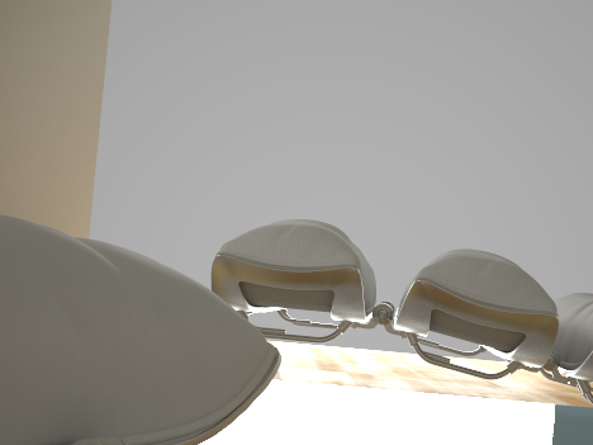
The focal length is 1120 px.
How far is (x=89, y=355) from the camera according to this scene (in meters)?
0.46

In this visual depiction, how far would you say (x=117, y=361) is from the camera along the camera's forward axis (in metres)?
0.47

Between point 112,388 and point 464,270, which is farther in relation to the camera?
point 464,270

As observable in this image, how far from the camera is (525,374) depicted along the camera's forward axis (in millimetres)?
5847

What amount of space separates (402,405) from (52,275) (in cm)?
334

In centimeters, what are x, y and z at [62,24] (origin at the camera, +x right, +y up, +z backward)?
(-142, 120, -691)

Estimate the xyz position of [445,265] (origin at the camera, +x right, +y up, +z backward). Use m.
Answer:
(0.12, -0.04, -0.93)

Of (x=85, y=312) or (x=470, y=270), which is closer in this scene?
(x=85, y=312)

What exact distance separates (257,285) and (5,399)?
1.72 ft

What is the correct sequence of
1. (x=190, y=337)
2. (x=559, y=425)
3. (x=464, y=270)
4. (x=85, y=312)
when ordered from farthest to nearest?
(x=559, y=425) > (x=464, y=270) > (x=190, y=337) > (x=85, y=312)

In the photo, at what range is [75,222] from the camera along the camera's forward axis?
6855 millimetres

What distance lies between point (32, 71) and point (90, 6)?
0.53 meters

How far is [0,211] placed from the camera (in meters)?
6.85

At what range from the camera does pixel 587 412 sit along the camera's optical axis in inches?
159

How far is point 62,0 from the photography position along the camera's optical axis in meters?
6.92

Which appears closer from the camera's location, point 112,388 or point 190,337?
point 112,388

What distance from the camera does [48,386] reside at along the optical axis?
0.44 meters

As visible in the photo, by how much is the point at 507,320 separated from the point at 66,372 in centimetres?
53

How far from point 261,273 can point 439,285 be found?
0.48ft

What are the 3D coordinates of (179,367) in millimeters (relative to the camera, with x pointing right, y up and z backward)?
(-53, -65, -506)

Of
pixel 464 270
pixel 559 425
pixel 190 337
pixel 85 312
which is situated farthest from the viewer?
pixel 559 425

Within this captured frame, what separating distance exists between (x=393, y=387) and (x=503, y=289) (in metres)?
3.52

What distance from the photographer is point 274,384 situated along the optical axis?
4031mm
